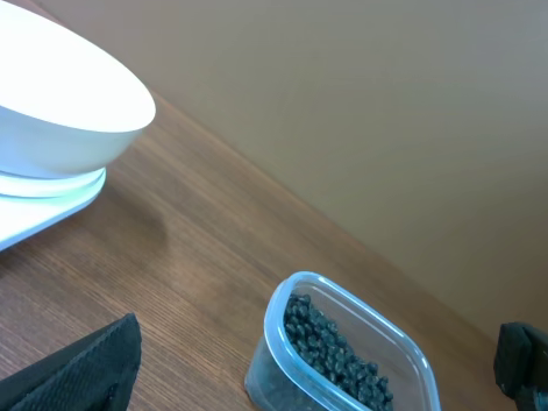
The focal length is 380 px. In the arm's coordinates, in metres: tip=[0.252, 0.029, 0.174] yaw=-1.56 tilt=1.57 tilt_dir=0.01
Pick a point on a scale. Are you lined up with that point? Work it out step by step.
Scale: pixel (55, 107)
Spot straight below the gripper: below the image
Offset right in the image ≈ -0.202 m
Offset up in the image ≈ 0.267 m
Image right, in the arm's axes = (cos(yaw), sin(yaw)) = (cos(-1.56), sin(-1.56)) = (0.011, -1.000)
Image up, in the arm's axes = (-sin(yaw), cos(yaw)) = (1.000, 0.011)
Move = offset right * image right + offset up * image up = -0.202 * (0.011, -1.000) + 0.267 * (1.000, 0.011) = (0.265, 0.205) m
Goal = tip + move = (0.252, 0.029) + (0.265, 0.205) = (0.517, 0.234) m
Length of the move = sqrt(0.265^2 + 0.205^2) = 0.335 m
Lined up (within 0.02 m)? 0.335 >= 0.02, so no
